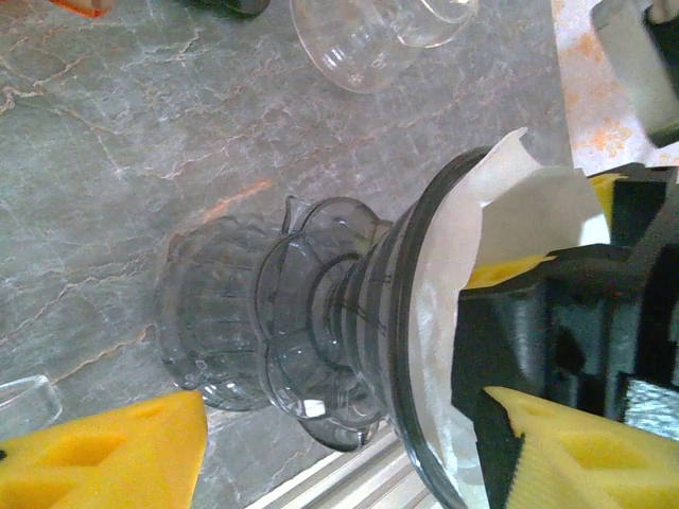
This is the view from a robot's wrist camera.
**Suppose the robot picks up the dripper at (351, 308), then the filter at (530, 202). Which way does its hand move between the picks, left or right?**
right

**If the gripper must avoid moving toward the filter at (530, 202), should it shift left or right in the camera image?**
left

